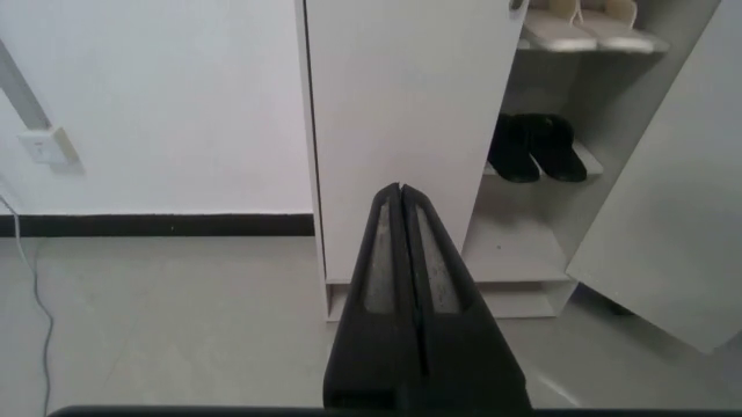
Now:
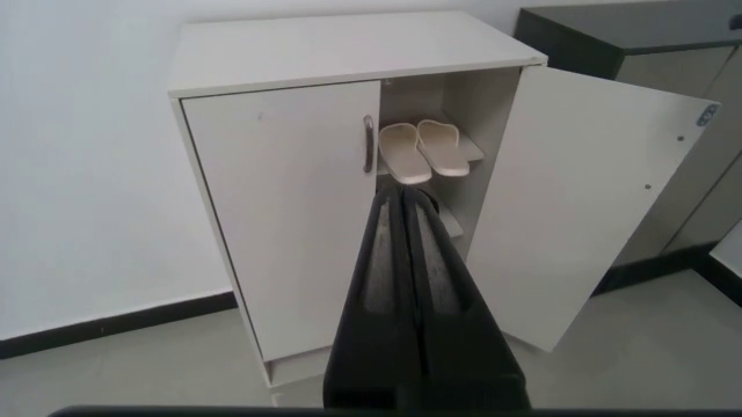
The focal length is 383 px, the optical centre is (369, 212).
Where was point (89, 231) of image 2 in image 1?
[173, 105]
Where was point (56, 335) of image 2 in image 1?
[127, 225]
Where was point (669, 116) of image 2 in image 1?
out of view
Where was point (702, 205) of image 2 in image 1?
out of view
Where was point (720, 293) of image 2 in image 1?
out of view
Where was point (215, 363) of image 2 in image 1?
[273, 286]
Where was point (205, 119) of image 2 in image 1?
out of view
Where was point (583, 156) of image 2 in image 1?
out of view
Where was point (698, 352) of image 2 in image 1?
out of view
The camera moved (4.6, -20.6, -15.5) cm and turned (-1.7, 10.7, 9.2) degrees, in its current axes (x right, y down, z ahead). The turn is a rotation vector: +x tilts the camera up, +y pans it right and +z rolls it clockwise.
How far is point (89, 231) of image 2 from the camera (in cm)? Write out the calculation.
In image 1: (173, 105)
Lens distortion: small
Without the rotation = (173, 105) rotated by (1.7, -10.7, -9.2) degrees = (51, 121)
Disparity in y = 121 - 231 = -110 px
Pixels from centre = 121 - 212 = -91 px
Depth = (focal length * move down - pixels from centre * move ahead) / disparity = (383 * (-20.6) - (-91) * (-15.5)) / (-110) = (-7889.8 - 1410.5) / (-110) = -9300.3 / (-110) = 84.5 cm
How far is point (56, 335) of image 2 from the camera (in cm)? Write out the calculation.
In image 1: (127, 225)
Lens distortion: small
Without the rotation = (127, 225) rotated by (1.7, -10.7, -9.2) degrees = (19, 265)
Disparity in y = 265 - 335 = -70 px
Pixels from centre = 265 - 212 = 53 px
Depth = (focal length * move down - pixels from centre * move ahead) / disparity = (383 * (-20.6) - 53 * (-15.5)) / (-70) = (-7889.8 - (-821.5)) / (-70) = -7068.3 / (-70) = 101.0 cm
